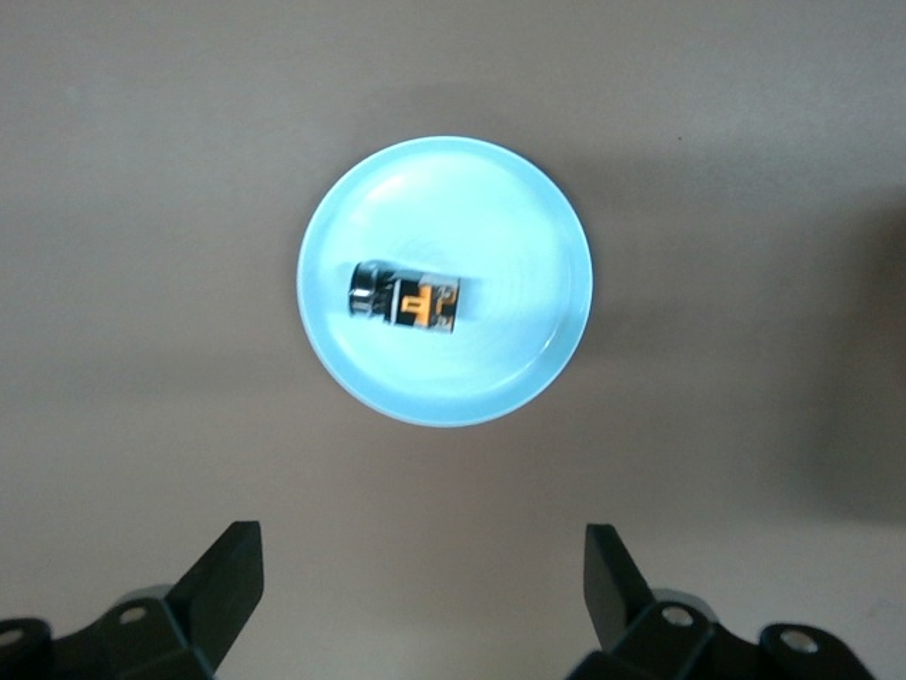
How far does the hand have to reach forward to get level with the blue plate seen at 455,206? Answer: About 19.1 centimeters along the axis.
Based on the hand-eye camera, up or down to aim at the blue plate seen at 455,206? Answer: Up in the wrist-cam view.
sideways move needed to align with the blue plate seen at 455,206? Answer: Estimate: 0.8 centimeters right.
